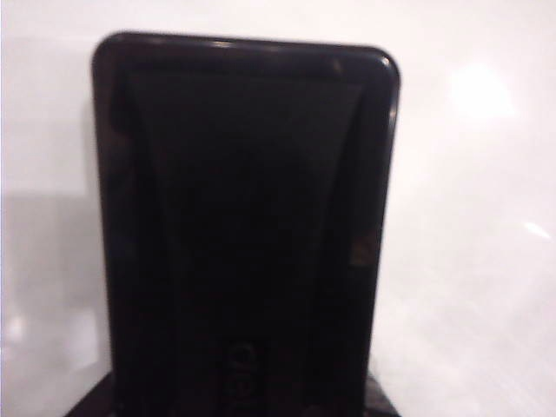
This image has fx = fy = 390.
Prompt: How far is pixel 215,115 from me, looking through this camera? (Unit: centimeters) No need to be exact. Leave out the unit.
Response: 6

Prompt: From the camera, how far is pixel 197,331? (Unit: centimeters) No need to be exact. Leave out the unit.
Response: 7

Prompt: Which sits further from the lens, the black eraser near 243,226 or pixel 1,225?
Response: pixel 1,225

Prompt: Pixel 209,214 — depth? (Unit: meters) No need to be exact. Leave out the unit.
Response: 0.07

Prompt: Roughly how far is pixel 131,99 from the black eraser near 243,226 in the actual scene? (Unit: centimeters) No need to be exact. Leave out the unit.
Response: 3

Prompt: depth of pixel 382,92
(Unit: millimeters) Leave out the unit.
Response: 65

